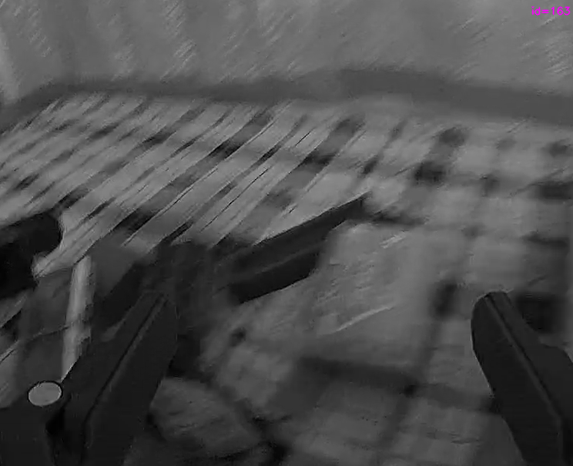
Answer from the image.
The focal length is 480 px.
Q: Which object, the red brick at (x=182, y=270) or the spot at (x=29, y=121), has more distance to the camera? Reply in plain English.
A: The spot at (x=29, y=121).
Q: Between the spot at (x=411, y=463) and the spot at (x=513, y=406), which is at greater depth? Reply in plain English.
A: It's the spot at (x=411, y=463).
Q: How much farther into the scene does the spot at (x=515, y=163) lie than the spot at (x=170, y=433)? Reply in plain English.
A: 0.151 meters behind.
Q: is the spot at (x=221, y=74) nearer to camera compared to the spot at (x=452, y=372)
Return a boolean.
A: False
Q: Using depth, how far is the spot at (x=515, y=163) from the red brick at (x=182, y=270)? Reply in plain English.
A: 0.229 meters or so.
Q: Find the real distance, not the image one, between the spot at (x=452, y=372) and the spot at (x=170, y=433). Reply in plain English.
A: Somewhere around 0.114 meters.
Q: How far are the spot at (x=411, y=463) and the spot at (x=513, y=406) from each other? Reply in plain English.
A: Just about 0.088 meters.
